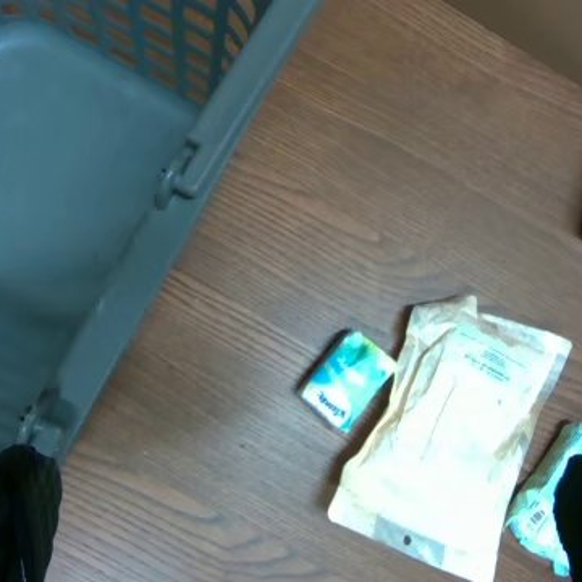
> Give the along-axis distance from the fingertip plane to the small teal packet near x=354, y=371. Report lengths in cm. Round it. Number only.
30
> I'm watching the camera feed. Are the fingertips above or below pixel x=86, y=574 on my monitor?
above
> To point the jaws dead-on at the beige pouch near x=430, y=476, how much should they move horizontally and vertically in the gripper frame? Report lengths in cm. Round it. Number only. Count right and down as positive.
11, 26
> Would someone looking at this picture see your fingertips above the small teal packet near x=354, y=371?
no
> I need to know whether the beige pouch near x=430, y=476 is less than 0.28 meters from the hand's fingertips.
no
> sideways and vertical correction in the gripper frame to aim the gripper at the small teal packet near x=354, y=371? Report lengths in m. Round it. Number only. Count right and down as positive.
0.04, 0.18
